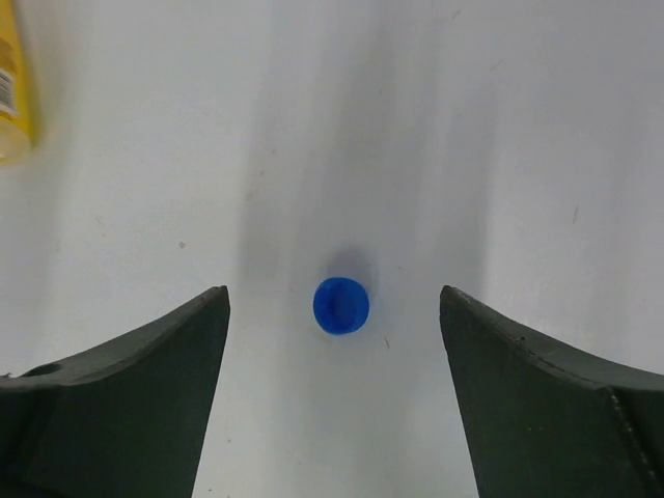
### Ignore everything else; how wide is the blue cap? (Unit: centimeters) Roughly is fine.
Roughly 3 centimetres

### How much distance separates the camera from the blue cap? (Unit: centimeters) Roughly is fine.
Roughly 22 centimetres

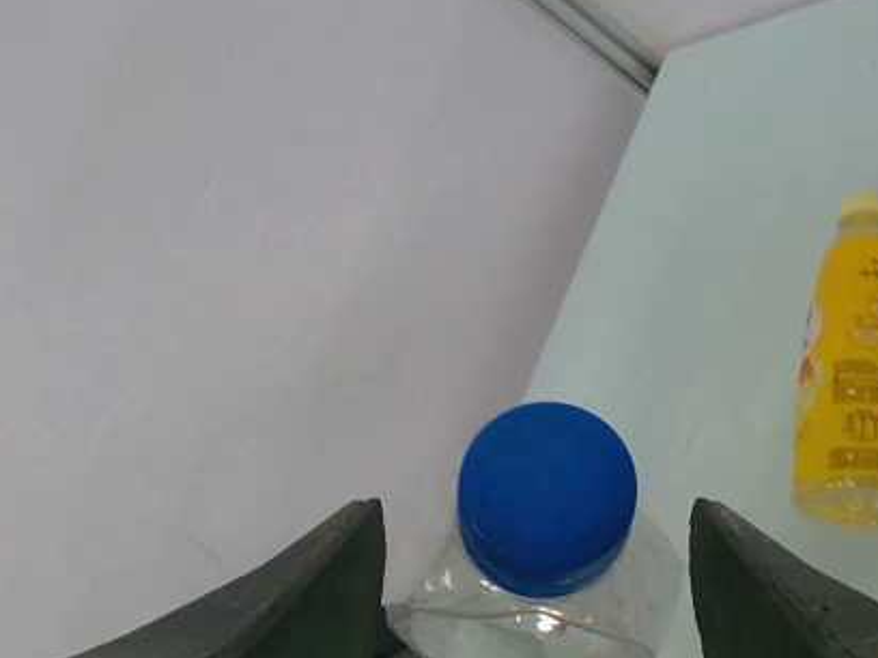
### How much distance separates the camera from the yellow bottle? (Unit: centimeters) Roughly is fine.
Roughly 44 centimetres

